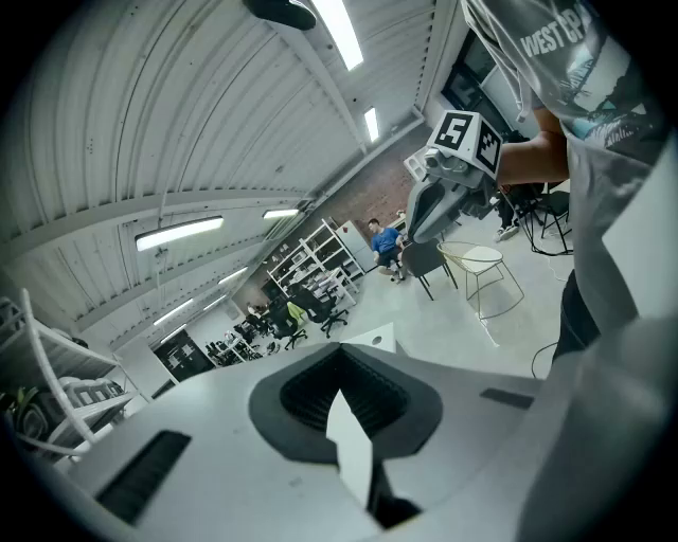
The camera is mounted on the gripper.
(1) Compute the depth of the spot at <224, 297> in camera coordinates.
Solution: ~521.2 cm.
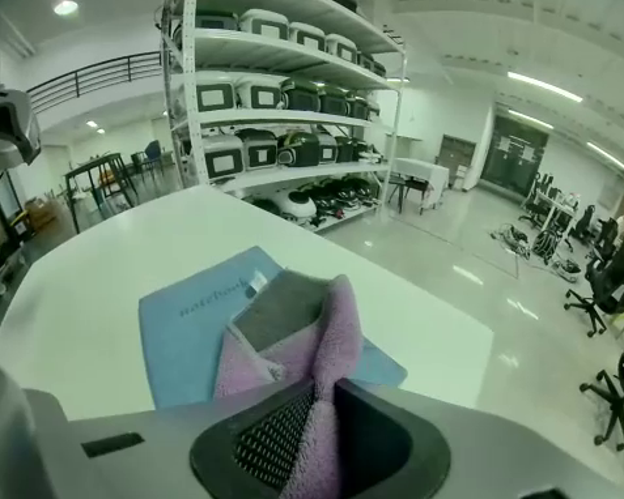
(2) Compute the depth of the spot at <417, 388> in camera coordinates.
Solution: ~11.1 cm.
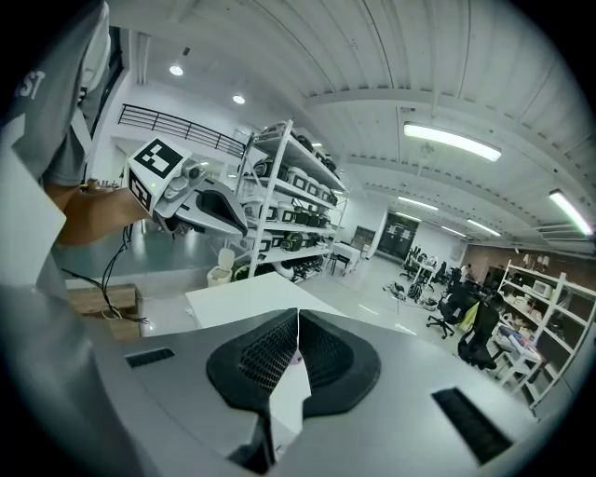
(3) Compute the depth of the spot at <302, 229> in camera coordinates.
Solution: ~178.9 cm.
